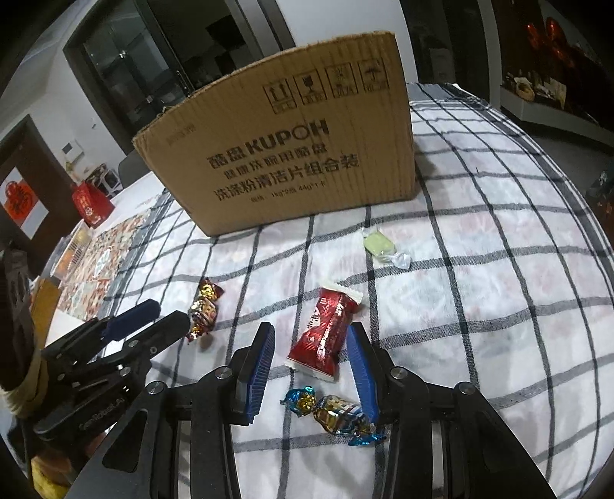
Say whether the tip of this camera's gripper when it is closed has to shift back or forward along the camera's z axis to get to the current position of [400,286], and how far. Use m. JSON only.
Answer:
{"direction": "forward", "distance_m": 0.031}

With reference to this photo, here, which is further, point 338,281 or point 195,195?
point 195,195

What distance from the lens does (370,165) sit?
175mm

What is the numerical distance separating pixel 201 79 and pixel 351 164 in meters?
3.98

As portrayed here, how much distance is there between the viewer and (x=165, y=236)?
0.32 meters

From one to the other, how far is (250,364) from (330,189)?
160 mm

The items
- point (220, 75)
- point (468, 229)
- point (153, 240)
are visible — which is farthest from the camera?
point (220, 75)

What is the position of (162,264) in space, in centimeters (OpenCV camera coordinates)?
(-20.1, 0.0, 27.8)

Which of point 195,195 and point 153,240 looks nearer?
point 195,195

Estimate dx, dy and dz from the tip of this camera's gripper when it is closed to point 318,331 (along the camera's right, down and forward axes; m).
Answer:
(0.004, 0.005, 0.013)

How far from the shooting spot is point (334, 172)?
0.18m

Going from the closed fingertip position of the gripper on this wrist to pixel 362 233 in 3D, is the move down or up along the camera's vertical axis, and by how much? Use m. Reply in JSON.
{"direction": "up", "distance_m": 0.063}

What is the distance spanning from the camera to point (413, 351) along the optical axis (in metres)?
0.13

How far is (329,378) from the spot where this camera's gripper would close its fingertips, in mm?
37

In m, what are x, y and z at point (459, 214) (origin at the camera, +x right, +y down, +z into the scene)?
(0.132, -0.044, 0.177)

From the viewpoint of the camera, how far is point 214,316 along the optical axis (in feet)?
0.64

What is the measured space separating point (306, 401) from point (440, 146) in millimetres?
306

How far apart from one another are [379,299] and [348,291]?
0.03 m

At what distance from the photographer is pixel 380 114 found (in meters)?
0.14

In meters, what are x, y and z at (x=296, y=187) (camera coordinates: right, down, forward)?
(-0.012, -0.067, 0.199)

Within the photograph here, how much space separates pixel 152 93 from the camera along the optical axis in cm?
106.3

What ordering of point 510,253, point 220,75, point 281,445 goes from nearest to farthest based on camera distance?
point 281,445, point 510,253, point 220,75

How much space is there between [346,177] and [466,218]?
11.2 centimetres

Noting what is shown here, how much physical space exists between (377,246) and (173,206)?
0.37 m

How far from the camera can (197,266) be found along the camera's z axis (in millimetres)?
247

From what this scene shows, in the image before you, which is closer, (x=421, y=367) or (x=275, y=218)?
(x=421, y=367)

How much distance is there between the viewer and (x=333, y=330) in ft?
0.47
